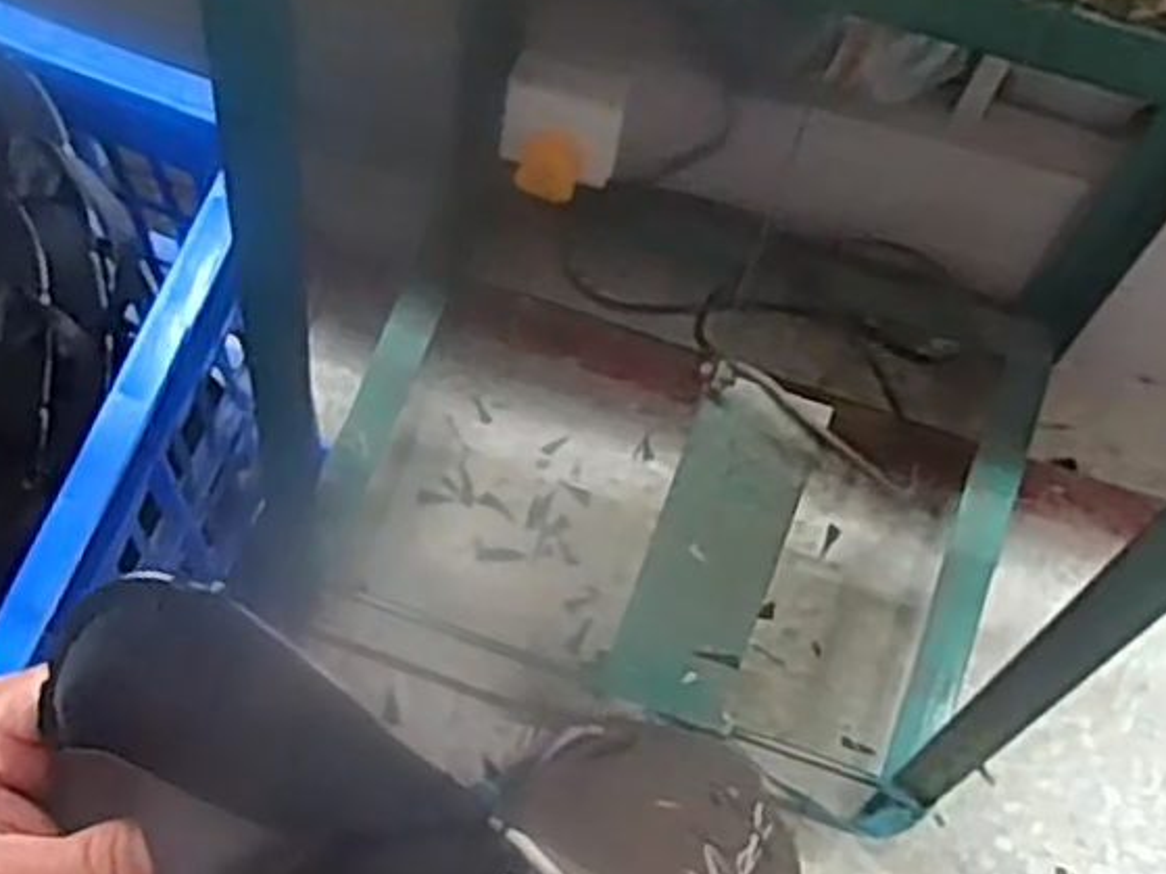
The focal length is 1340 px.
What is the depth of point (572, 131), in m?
0.95
